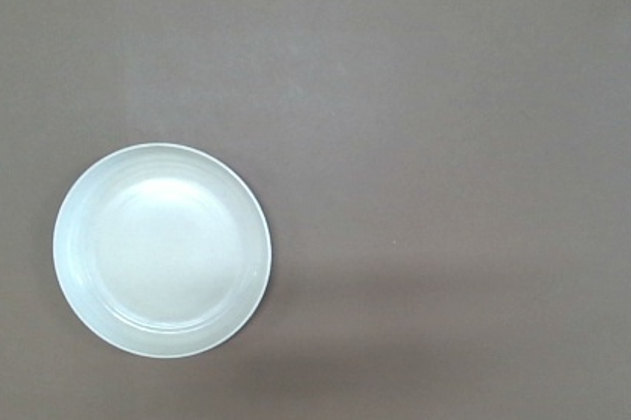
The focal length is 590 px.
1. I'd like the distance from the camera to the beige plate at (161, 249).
roughly 55.5 cm
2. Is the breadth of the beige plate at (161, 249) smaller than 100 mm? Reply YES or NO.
NO
